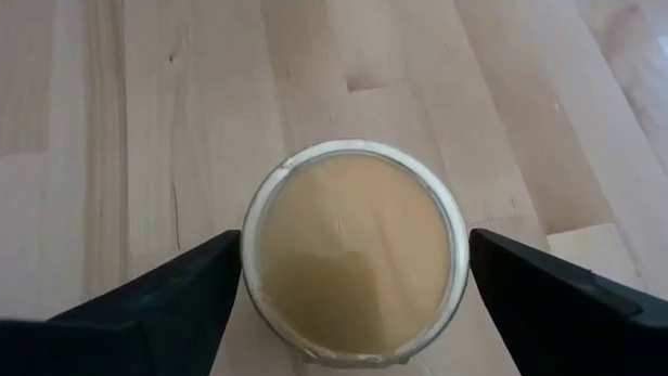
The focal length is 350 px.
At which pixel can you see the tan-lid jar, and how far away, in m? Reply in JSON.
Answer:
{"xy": [354, 255], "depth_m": 0.097}

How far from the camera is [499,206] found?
0.21m

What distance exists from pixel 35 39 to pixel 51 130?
7.8 cm

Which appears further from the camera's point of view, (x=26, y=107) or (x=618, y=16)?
(x=618, y=16)

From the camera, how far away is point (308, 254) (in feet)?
0.32

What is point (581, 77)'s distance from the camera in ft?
0.81

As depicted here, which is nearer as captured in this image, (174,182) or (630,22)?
(174,182)

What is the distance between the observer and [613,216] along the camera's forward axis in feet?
0.70

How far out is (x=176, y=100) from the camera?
23.4 cm

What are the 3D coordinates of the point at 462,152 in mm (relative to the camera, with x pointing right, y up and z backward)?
(82, 23, -226)

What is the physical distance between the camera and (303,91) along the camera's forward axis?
0.24m

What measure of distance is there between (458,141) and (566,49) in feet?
0.38

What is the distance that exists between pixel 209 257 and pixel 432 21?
248 mm

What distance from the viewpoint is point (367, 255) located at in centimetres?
9.7

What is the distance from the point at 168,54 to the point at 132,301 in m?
0.23

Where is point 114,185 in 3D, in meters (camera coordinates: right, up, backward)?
(-0.134, 0.001, -0.213)

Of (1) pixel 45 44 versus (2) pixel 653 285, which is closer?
(2) pixel 653 285

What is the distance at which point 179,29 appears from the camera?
0.829 ft
